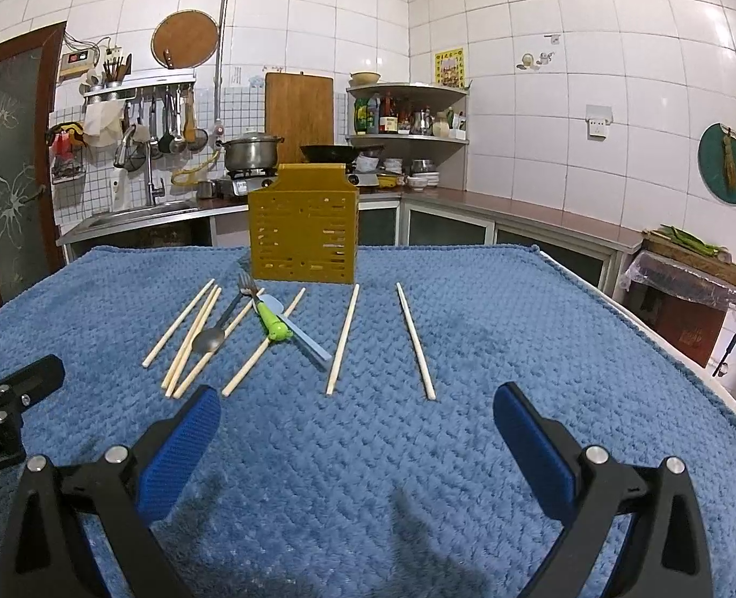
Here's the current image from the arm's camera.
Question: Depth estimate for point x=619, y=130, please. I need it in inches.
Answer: That's 41.6 in.

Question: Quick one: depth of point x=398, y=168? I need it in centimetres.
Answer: 199.5 cm, roughly.

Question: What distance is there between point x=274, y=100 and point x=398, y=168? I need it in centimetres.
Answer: Close to 87.8 cm.

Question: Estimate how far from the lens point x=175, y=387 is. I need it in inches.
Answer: Roughly 9.6 in.

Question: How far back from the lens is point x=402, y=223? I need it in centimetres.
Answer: That's 160.9 cm.

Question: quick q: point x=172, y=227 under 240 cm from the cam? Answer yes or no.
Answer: Yes

